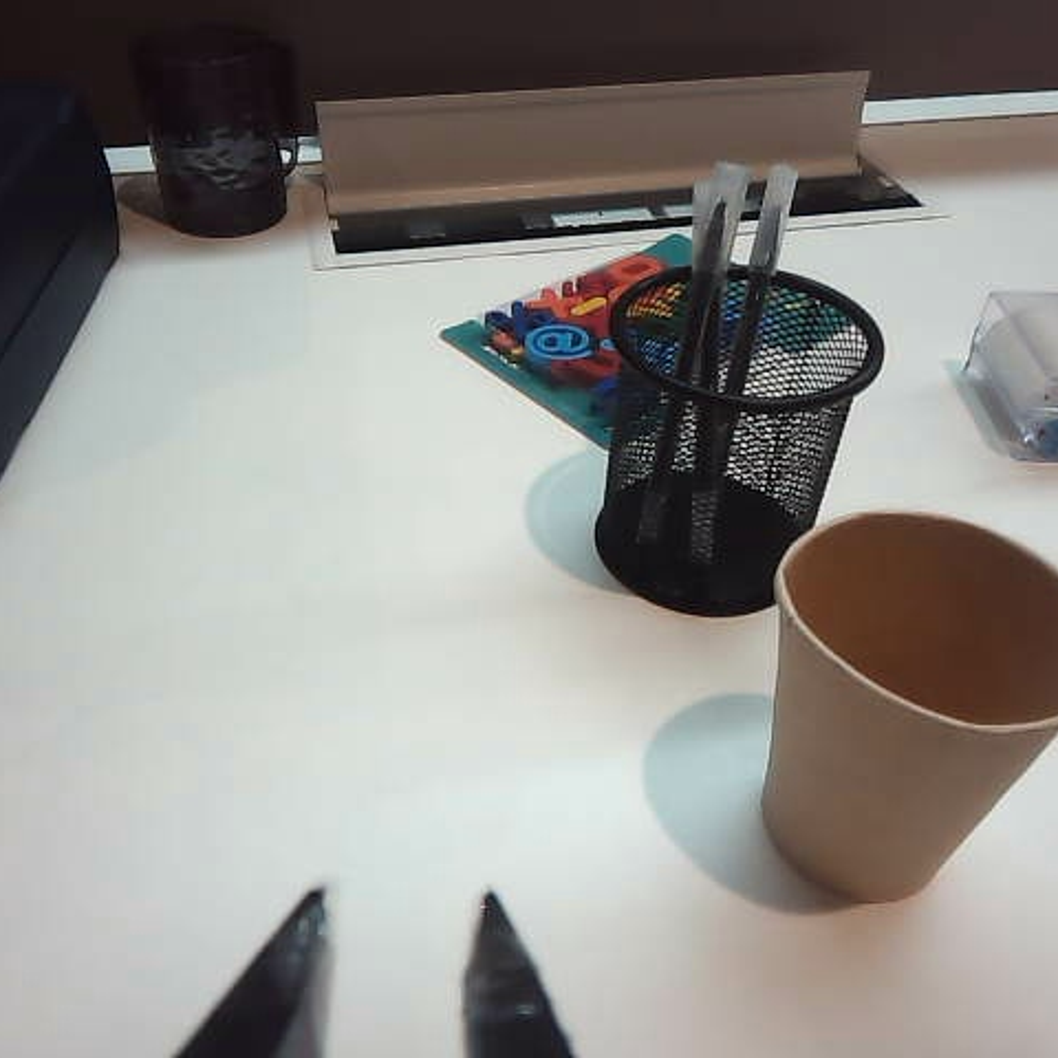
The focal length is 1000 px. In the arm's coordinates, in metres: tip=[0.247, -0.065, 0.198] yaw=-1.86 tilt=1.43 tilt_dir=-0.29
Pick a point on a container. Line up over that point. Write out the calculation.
Container: pixel (741, 452)
Where the gripper would land: below the image
Gap right in the image ≈ 0.083 m
Gap up in the image ≈ 0.219 m
Image right, in the arm's axes = (cos(yaw), sin(yaw)) = (cos(-1.86), sin(-1.86)) = (-0.285, -0.958)
Image up, in the arm's axes = (-sin(yaw), cos(yaw)) = (0.958, -0.285)
Move = gap right × image right + gap up × image up = 0.083 × (-0.285, -0.958) + 0.219 × (0.958, -0.285) = (0.186, -0.142) m
Target = tip + move = (0.247, -0.065) + (0.186, -0.142) = (0.433, -0.207) m
Length of the move = √(0.186² + (-0.142)²) = 0.234 m
Lined up to begin with (within 0.02 m)? 0.234 ≥ 0.02, so no
